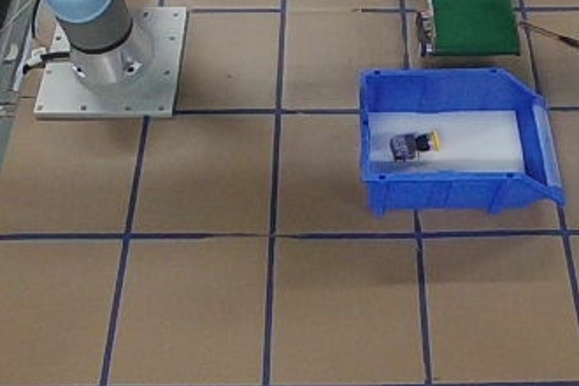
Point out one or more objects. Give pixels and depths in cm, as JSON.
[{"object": "red black conveyor wire", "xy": [576, 42], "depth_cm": 125.1}]
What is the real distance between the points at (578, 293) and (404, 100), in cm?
41.5
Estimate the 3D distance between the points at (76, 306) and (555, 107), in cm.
88.1
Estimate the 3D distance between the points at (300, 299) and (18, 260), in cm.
46.1
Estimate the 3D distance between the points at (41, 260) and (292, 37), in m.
0.597
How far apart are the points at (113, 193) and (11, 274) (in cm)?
19.8
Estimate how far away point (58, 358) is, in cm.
97.0
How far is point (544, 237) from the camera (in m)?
1.056
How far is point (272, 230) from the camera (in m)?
1.065
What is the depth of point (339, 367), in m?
0.959
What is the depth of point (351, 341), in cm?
97.8
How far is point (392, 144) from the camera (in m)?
1.096
